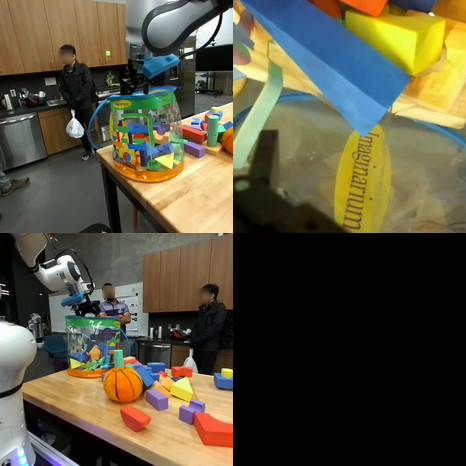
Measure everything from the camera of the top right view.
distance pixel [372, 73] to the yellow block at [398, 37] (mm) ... 33
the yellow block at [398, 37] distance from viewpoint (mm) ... 298
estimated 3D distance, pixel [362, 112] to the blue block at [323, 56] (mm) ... 52
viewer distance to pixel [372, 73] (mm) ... 300
